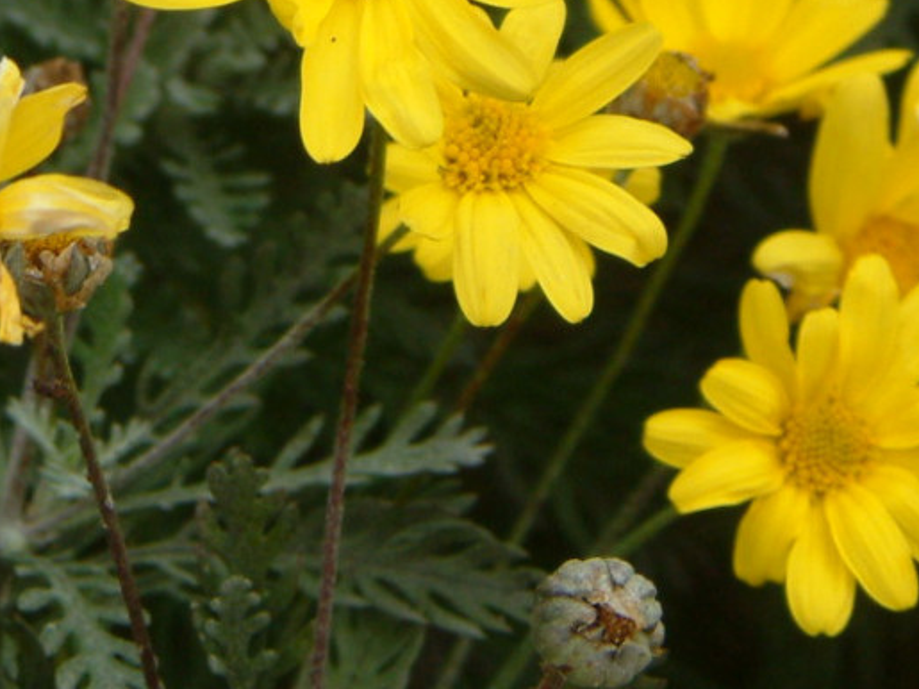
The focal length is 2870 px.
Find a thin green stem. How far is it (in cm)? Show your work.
Pixel: (625, 340)
Endpoints: (514, 543), (725, 140)
Size in the image = √((725 − 514)² + (543 − 140)²) = 455 px
Real size ≈ 5.1 cm
Depth = focal length × real size / size in the image = 2870 × 5.1 / 455 = 32.2 cm
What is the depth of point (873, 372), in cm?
30.2
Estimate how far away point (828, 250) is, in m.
0.321
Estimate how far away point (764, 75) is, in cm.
34.8
